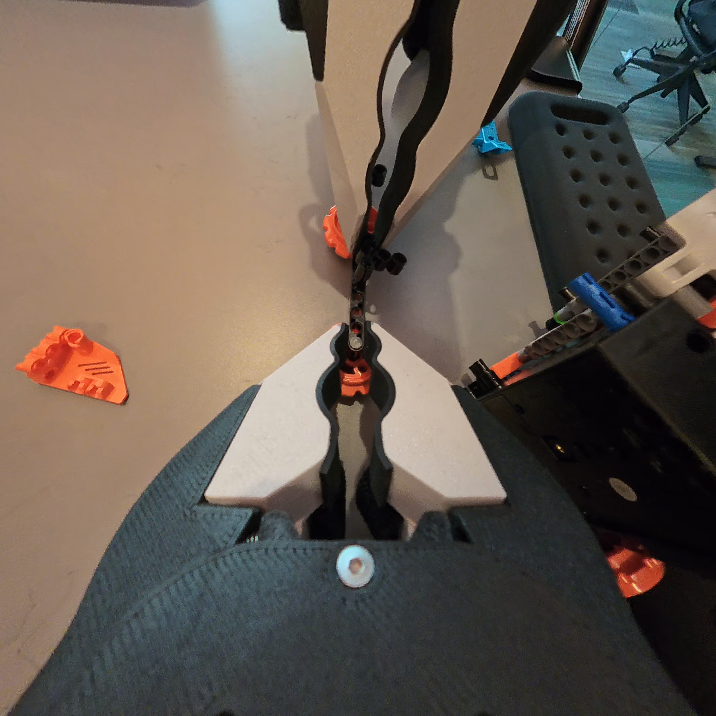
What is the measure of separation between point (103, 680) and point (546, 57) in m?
0.44

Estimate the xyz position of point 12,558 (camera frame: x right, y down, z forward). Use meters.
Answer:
(-0.137, 0.079, 0.119)

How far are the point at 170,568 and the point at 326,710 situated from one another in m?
0.03

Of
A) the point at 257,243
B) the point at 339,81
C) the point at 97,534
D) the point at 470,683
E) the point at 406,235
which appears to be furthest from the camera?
the point at 406,235

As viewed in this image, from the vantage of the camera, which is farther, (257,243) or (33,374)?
(257,243)

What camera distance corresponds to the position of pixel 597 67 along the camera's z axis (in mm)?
2082

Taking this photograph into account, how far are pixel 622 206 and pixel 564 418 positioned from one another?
0.669ft

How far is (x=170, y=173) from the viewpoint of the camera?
17.9 centimetres

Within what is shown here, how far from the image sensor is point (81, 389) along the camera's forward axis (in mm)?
134

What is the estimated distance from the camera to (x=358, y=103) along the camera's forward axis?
0.10 m

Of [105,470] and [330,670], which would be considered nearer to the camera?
[330,670]

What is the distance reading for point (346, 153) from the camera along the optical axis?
0.11 metres

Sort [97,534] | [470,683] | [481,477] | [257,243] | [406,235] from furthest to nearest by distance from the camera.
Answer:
[406,235]
[257,243]
[97,534]
[481,477]
[470,683]

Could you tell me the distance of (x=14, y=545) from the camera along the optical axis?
4.73 inches

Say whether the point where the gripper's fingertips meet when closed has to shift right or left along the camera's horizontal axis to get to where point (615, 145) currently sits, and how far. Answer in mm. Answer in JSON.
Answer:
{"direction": "right", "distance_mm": 196}

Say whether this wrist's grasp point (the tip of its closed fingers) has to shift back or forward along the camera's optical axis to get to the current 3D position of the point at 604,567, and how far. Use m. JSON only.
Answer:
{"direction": "back", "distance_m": 0.099}

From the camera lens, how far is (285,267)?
0.17m

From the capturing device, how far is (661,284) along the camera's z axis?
0.08 metres

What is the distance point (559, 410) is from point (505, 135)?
0.808 ft

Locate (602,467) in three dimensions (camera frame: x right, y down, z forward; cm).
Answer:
(7.6, 3.4, 9.4)

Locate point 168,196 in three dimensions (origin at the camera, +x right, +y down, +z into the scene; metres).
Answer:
(-0.110, -0.094, 0.174)

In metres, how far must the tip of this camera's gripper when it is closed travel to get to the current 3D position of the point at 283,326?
0.04

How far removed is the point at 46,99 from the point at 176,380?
0.19m

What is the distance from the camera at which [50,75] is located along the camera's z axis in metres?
0.18

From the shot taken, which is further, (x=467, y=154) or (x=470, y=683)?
(x=467, y=154)

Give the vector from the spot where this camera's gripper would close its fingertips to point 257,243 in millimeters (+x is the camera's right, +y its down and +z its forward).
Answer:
(-59, -52, 24)

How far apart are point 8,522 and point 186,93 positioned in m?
0.25
